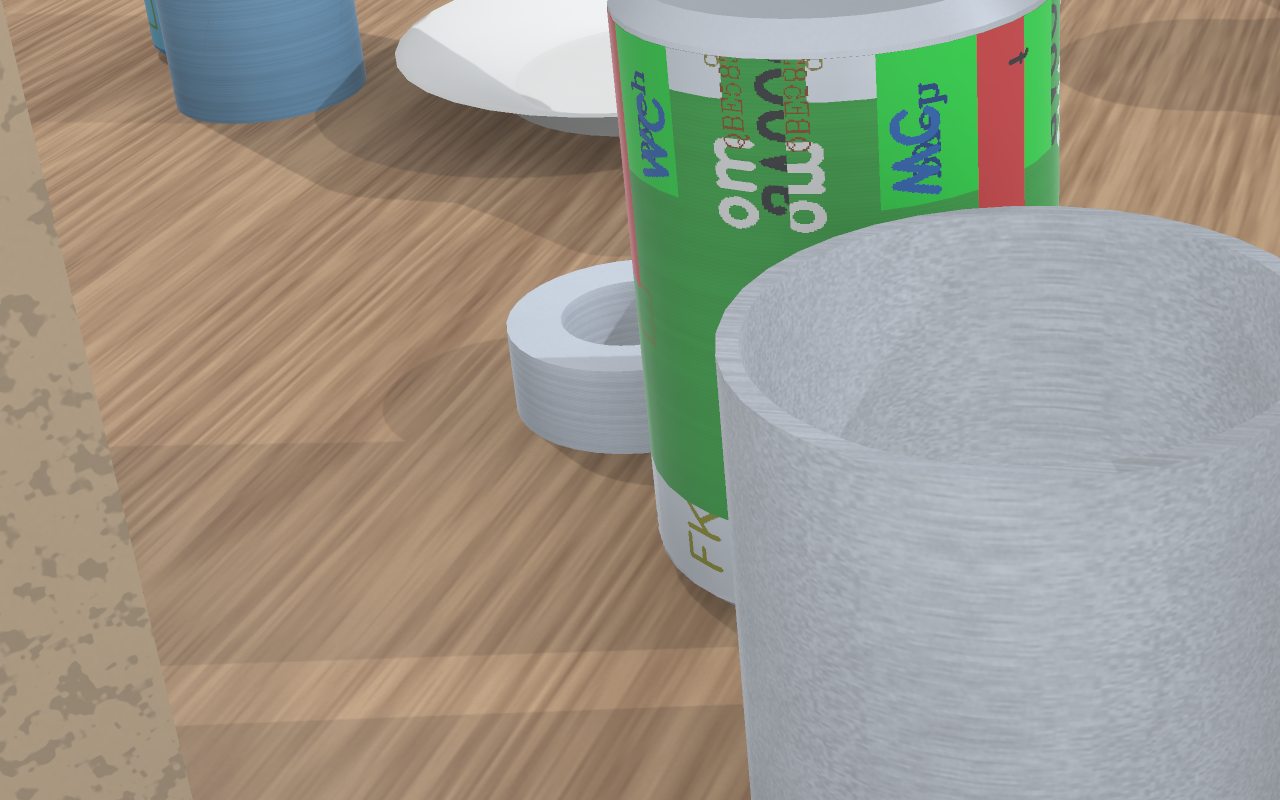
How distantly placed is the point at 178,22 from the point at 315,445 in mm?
229

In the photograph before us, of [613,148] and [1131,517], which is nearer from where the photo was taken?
[1131,517]

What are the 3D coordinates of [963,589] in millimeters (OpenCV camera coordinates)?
(37, 22, 239)

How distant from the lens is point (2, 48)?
8.00 inches

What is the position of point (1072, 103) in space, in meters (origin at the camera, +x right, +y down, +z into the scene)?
(0.121, -0.083, 0.578)

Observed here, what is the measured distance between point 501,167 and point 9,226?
36.7 centimetres

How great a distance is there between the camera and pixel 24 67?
2.286ft

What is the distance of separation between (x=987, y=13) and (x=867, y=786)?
12.2 centimetres

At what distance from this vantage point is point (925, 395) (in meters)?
0.31

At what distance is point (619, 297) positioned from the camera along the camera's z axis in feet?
1.49

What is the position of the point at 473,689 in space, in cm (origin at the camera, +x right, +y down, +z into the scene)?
(-2.9, 5.0, 35.4)

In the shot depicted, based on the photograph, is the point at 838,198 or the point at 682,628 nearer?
the point at 838,198

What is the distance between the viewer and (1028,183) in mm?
330

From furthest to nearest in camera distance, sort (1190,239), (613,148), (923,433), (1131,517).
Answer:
(613,148) > (923,433) > (1190,239) > (1131,517)

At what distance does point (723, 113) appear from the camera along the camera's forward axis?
0.32m

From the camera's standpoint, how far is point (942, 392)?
30.9 centimetres

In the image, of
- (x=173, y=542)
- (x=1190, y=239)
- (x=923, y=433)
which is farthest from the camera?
(x=173, y=542)

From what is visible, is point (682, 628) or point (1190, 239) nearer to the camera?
point (1190, 239)

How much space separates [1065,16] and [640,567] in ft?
1.09

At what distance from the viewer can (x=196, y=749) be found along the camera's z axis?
345 mm

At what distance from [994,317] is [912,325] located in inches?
0.48

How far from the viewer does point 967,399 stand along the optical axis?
1.018 feet

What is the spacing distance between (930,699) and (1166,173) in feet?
1.02
